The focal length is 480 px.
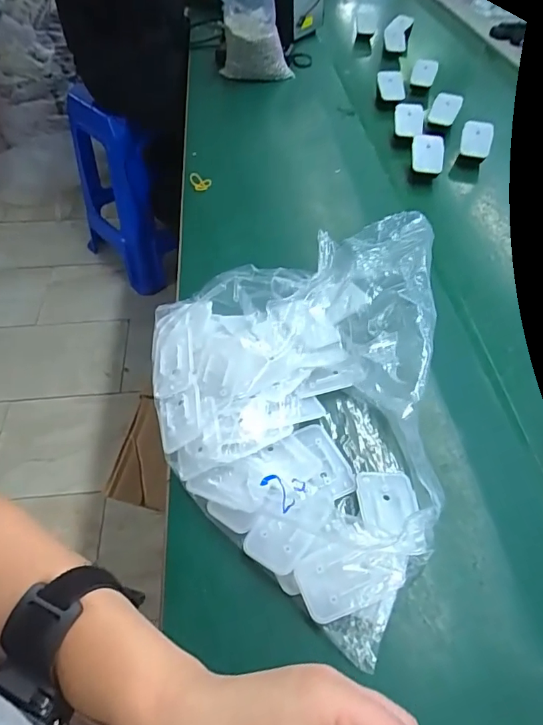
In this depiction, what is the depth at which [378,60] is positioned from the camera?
91.4 centimetres

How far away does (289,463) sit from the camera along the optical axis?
15.04 inches

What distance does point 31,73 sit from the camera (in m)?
1.591

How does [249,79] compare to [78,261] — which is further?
[78,261]

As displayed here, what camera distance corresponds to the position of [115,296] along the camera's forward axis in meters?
1.503

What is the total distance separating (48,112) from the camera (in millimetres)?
1701

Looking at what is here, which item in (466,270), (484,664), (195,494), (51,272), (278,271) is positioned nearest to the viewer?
(484,664)

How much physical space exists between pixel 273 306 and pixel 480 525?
0.242m

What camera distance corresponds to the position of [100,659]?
23.0 centimetres

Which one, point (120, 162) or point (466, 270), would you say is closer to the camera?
point (466, 270)

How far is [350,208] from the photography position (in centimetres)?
63.9

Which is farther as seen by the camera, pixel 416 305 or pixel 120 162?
pixel 120 162

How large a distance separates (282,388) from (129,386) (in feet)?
3.282

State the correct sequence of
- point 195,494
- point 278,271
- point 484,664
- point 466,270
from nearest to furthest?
point 484,664
point 195,494
point 278,271
point 466,270

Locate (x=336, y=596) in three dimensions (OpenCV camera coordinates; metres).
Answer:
(0.043, 0.157, 0.320)

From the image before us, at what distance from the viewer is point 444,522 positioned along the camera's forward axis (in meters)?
0.360

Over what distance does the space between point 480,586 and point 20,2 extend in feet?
5.854

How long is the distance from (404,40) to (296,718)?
106.4 centimetres

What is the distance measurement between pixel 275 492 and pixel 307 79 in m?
0.781

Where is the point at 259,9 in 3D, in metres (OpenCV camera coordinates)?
(-0.019, -0.560, 0.759)

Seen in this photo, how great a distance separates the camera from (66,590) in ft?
0.853

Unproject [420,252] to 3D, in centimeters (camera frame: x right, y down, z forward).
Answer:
(12.3, -9.0, 39.2)

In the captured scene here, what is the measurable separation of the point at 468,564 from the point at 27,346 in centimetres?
141.0
